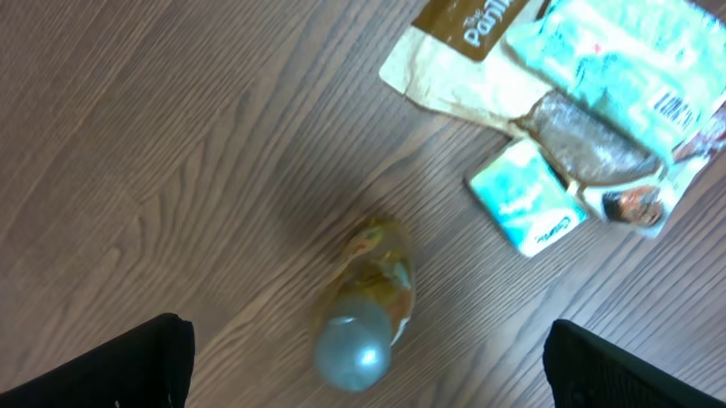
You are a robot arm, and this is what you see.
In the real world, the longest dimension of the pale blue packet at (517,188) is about 7.3 centimetres.
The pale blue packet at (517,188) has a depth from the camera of 25.5 centimetres.
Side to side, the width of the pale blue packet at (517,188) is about 4.9 centimetres.
